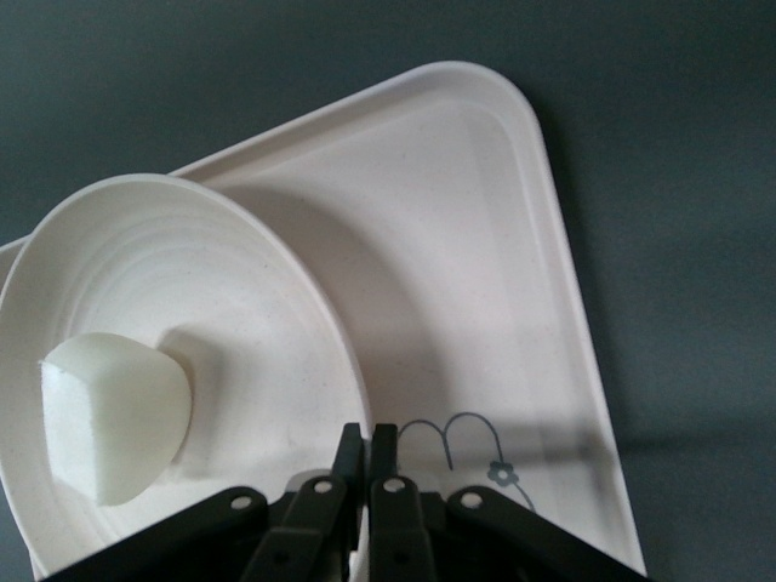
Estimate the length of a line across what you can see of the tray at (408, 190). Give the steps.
Real size ≈ 17.0 cm
Opposite edges: (326, 106), (626, 494)
Size in pixels = √((626 - 326)² + (494 - 106)²) = 490 px
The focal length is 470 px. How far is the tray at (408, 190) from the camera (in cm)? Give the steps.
Depth = focal length × real size / size in pixels = 470 × 17.0 / 490 = 16.3 cm
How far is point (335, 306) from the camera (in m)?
0.18
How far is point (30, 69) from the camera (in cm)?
24.4
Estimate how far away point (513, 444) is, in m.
0.16
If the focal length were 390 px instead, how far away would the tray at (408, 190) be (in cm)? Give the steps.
Depth = focal length × real size / size in pixels = 390 × 17.0 / 490 = 13.5 cm
